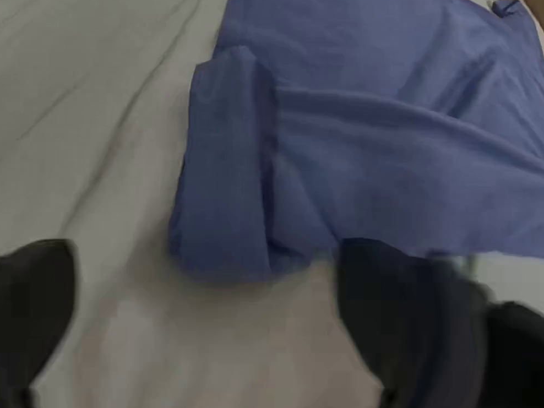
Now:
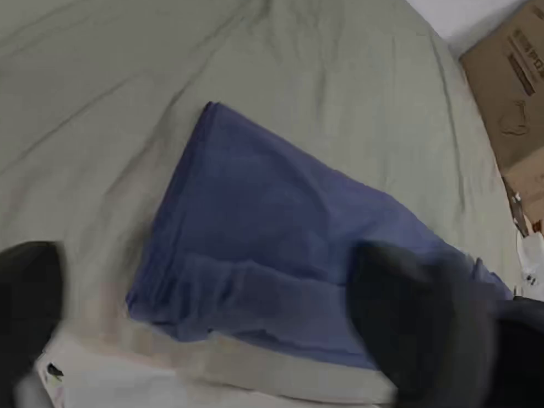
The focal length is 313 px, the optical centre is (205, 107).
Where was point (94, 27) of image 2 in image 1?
[36, 34]
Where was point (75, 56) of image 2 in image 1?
[15, 76]
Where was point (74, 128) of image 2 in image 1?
[18, 167]
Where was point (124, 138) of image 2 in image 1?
[81, 163]
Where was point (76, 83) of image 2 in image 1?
[17, 108]
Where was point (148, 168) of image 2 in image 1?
[118, 197]
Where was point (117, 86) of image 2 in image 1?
[66, 98]
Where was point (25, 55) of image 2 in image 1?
out of view
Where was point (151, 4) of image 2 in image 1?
out of view
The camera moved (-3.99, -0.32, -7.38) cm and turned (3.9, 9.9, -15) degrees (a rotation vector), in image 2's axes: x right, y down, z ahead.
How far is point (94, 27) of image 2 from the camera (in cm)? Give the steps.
Match in image 1: (36, 34)
Lens distortion: too large to triangulate
Estimated depth ≈ 25.1 cm
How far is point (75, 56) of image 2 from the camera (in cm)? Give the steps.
Match in image 1: (15, 76)
Lens distortion: too large to triangulate
Estimated depth ≈ 22.8 cm
